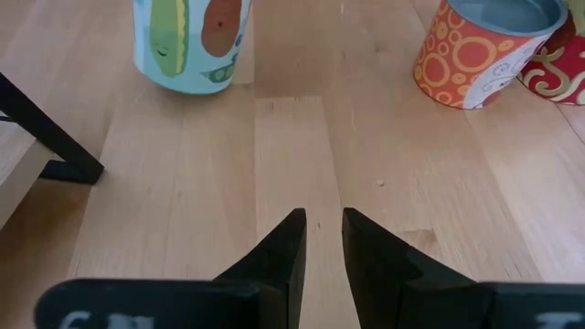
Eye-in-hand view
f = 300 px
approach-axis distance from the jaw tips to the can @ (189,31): 6.9 centimeters
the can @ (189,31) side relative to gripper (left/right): left
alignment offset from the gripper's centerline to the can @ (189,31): 6.5 centimeters to the left and 7.0 centimeters up
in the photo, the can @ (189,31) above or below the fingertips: above
